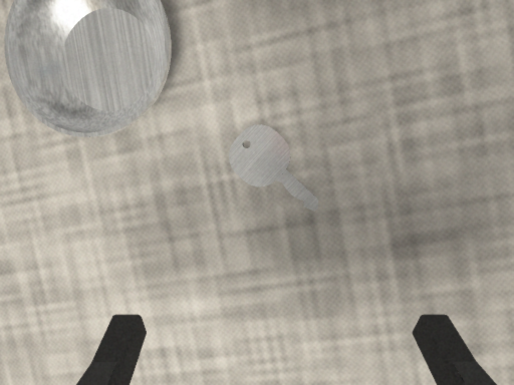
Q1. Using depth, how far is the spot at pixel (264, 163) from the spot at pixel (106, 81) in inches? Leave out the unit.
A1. 4

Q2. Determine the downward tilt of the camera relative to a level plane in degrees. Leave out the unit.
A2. 81

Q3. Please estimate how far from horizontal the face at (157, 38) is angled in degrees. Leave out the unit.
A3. 38

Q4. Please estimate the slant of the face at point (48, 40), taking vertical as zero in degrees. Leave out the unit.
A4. 50

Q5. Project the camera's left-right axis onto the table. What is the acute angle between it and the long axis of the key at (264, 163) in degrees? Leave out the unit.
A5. 43

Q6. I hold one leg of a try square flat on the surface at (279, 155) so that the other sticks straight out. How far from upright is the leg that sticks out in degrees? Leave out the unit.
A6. 0

